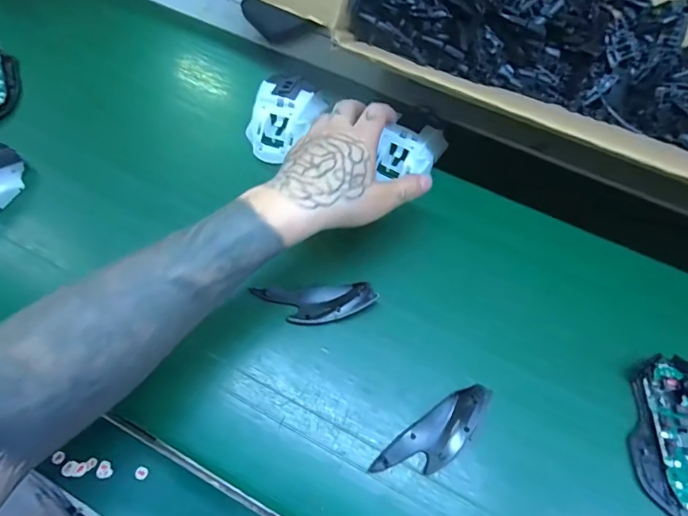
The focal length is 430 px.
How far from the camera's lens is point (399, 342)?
1.156 feet

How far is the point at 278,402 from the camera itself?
32.4 cm

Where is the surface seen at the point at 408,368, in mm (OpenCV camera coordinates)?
(52, 88, 342)

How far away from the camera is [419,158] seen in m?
0.409

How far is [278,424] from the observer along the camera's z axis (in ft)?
1.042

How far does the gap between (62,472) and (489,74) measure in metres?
0.443

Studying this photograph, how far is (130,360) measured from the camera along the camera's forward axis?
25.3cm

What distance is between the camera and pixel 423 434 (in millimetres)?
316

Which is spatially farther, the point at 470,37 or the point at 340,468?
the point at 470,37

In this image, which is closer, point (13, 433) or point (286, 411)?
point (13, 433)

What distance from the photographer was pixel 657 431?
31.5 centimetres

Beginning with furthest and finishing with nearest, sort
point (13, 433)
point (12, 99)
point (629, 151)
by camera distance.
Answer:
point (12, 99) > point (629, 151) > point (13, 433)

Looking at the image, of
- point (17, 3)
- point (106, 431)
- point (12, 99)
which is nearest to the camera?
point (106, 431)

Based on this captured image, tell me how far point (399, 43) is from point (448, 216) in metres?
0.155

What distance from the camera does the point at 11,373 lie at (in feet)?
0.707

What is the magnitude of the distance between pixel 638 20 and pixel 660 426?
36.9 centimetres

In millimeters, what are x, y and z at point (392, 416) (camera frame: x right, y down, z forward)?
(37, 120, 322)

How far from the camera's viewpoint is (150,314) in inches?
9.94

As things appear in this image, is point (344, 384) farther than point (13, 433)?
Yes

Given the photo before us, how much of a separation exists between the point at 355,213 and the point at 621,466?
269 millimetres

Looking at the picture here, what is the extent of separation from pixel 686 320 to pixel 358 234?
0.950ft

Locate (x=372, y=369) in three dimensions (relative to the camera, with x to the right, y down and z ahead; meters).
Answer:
(0.023, 0.089, 0.340)

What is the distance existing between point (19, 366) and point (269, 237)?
0.148 m
